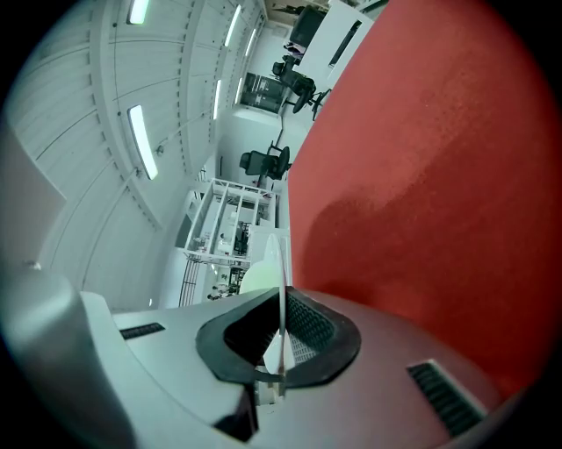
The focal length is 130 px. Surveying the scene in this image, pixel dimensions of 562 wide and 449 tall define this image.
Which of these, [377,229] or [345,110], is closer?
[377,229]

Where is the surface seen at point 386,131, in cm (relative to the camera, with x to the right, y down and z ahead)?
(13.1, -11.8, 12.3)

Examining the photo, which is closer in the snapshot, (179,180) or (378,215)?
(378,215)

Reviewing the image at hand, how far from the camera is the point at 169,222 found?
2653 millimetres

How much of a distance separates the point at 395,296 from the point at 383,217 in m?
0.08

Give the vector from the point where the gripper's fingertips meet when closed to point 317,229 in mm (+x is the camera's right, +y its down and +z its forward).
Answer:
(68, -42, 135)

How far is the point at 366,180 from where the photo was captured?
15.5 centimetres

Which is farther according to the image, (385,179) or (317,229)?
(317,229)

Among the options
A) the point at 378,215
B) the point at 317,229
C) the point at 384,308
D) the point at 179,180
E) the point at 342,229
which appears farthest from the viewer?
the point at 179,180

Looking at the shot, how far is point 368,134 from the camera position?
0.501 ft

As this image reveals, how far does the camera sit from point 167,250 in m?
2.62

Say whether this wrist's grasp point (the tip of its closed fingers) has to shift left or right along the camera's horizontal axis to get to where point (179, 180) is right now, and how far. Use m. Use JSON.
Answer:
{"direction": "left", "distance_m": 2.716}

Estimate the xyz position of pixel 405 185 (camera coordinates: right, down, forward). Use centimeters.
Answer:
(12.4, -4.0, 10.5)

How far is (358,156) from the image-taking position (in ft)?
0.56

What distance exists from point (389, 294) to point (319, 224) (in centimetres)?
16.0

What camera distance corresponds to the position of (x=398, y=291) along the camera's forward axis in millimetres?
95

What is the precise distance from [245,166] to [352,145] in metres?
2.13

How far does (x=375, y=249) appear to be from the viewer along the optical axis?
0.13 meters

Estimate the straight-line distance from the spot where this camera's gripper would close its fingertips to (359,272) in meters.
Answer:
0.10

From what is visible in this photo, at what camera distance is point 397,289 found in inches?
3.81

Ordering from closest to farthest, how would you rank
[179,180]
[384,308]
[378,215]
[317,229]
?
[384,308] → [378,215] → [317,229] → [179,180]

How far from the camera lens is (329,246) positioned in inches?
7.98

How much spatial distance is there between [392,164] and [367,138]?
0.218ft

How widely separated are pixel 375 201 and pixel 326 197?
0.330 ft

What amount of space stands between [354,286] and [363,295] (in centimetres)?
1.7

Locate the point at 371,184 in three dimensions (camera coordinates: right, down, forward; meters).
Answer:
(0.111, -0.050, 0.146)

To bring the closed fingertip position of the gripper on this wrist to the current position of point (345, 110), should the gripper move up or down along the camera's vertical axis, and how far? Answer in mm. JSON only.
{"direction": "up", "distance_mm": 282}
